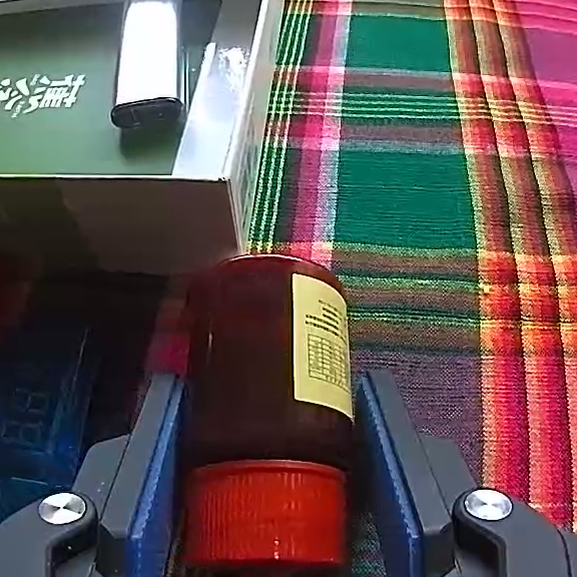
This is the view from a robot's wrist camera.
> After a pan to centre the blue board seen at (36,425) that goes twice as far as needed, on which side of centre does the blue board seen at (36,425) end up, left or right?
Right
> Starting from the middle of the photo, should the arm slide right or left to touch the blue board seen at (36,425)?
Left
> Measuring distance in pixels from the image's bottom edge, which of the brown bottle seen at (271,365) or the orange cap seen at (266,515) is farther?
The brown bottle
